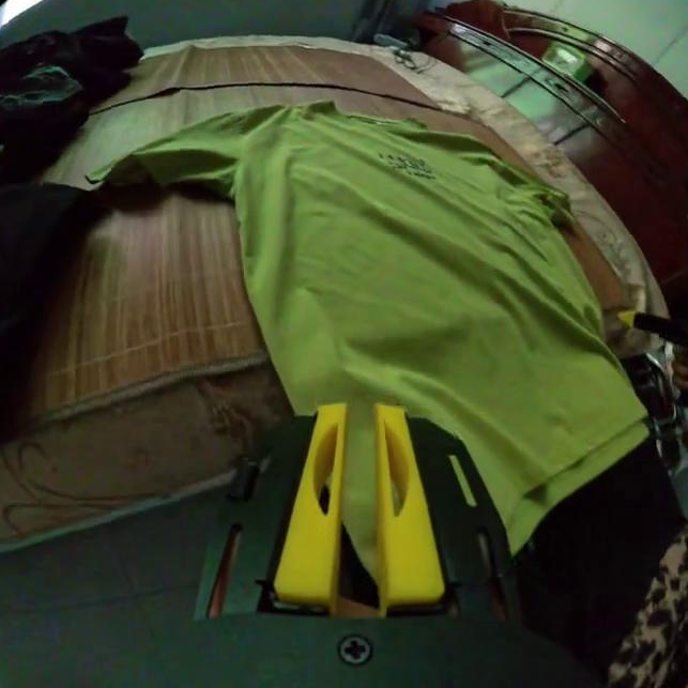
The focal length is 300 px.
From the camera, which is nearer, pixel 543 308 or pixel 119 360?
pixel 119 360

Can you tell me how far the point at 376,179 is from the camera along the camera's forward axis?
22.17 inches

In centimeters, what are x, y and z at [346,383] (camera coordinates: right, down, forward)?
(0.2, 4.1, 32.1)

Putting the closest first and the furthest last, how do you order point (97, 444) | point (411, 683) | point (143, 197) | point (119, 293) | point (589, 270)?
1. point (411, 683)
2. point (97, 444)
3. point (119, 293)
4. point (143, 197)
5. point (589, 270)

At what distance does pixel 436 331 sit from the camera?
0.408 meters

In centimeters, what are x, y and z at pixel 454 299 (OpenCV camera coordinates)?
(16.4, -7.2, 44.3)

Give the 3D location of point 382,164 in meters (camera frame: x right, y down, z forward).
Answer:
(0.077, -0.387, 0.599)

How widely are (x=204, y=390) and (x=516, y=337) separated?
0.459 m

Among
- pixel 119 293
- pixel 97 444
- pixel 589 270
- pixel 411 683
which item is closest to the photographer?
pixel 411 683

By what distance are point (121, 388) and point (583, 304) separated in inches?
33.77

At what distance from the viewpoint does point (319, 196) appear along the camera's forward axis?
0.491m

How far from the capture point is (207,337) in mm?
324

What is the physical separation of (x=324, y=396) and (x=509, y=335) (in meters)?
0.329

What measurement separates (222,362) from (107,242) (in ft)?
0.927

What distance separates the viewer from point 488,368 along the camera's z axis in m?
0.414

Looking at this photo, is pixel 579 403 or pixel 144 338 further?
pixel 579 403

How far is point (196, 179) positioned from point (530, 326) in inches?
23.44

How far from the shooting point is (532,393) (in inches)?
16.40

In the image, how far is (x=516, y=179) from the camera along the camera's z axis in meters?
0.802

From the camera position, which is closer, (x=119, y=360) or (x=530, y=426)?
(x=119, y=360)

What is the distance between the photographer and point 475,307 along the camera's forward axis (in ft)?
1.465

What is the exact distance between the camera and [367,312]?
0.396 meters

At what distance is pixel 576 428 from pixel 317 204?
0.553 m
